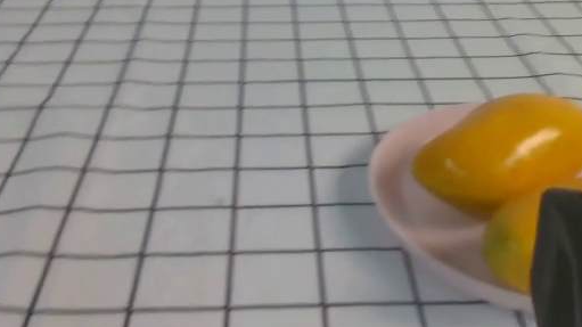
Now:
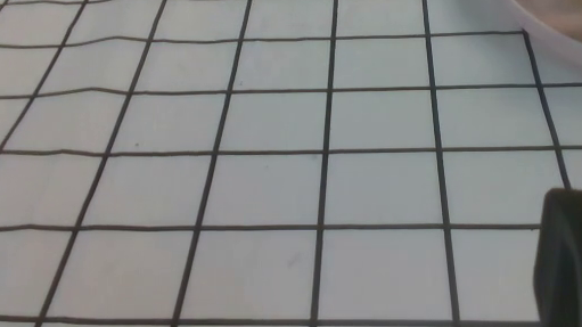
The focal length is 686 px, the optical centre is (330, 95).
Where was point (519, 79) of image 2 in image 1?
[400, 295]
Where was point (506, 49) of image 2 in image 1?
[387, 265]
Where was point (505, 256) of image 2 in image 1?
out of view
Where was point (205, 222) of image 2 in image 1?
out of view
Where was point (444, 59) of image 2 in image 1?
[333, 274]
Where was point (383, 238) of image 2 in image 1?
out of view
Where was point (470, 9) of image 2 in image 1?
[355, 224]
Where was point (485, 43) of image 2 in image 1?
[369, 259]
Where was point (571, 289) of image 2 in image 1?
on the gripper
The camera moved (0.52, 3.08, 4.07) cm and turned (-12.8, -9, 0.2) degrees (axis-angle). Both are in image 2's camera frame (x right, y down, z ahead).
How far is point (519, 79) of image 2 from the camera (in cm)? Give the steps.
Match in image 1: (400, 295)
Lens distortion: small
With the camera's turn undone = (400, 295) rotated by (12.8, 9, -0.2) degrees = (507, 139)
Disparity in y = 139 - 79 = 60 px
Pixels from centre = 139 - 95 = 44 px
Depth = (focal length * move down - pixels from centre * move ahead) / disparity = (686 * 3.08 - 44 * 4.07) / 60 = (2112.88 - 179.08) / 60 = 1933.8 / 60 = 32.2 cm
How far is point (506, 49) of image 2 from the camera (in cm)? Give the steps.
Match in image 1: (387, 265)
Lens distortion: small
With the camera's turn undone = (387, 265) rotated by (12.8, 9, -0.2) degrees = (495, 110)
Disparity in y = 110 - 49 = 61 px
Pixels from centre = 110 - 95 = 15 px
Depth = (focal length * move down - pixels from centre * move ahead) / disparity = (686 * 3.08 - 15 * 4.07) / 61 = (2112.88 - 61.05) / 61 = 2051.83 / 61 = 33.6 cm
